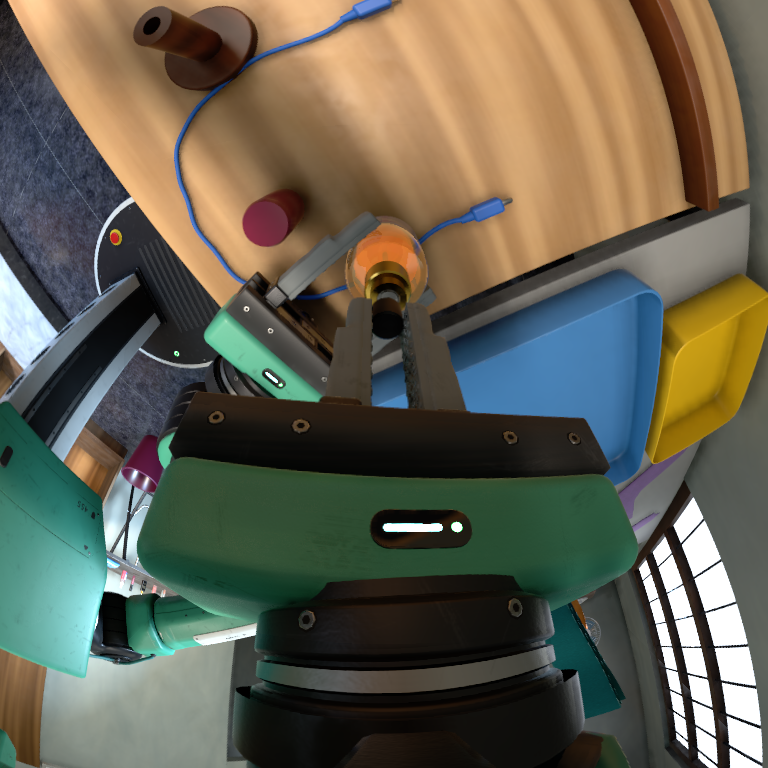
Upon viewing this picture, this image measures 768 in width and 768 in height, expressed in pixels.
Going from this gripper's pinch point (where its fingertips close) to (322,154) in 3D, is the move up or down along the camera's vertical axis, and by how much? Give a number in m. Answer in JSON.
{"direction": "up", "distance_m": 0.133}

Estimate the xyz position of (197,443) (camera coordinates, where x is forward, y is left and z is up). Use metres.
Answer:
(0.064, 0.041, -0.013)

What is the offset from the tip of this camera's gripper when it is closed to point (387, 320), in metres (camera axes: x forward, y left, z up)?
(-0.009, 0.000, -0.003)

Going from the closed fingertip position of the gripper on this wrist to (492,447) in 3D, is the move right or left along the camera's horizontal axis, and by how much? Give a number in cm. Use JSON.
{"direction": "right", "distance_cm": 2.4}

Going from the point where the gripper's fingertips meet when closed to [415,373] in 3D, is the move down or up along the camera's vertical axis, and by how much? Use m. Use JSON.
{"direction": "down", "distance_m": 0.029}

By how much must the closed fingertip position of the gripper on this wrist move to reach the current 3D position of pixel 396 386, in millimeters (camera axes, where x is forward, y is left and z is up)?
(135, -10, -35)

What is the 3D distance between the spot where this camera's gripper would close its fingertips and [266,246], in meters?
0.103

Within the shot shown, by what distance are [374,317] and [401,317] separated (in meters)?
0.013

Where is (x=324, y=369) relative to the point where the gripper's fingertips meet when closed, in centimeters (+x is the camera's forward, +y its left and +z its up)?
(5.8, 4.1, -2.3)

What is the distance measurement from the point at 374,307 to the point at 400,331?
0.057 feet

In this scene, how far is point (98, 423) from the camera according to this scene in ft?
5.026

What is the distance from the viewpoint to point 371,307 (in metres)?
0.147

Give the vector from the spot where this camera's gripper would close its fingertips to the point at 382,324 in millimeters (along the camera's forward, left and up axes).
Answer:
(-8, 2, -5)

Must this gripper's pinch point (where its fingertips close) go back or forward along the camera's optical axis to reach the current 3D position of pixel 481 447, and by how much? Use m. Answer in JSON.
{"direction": "back", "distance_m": 0.087}

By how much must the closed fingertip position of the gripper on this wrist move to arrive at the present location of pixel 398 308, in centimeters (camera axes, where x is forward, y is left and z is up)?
(-0.5, -0.6, 0.4)

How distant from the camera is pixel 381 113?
17.7 cm

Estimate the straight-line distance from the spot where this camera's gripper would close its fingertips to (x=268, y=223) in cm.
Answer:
10.5

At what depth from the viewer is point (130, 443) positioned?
1651mm

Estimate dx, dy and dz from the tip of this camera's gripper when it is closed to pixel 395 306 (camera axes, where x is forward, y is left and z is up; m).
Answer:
(-0.006, -0.004, 0.004)

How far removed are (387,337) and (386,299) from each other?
19 millimetres
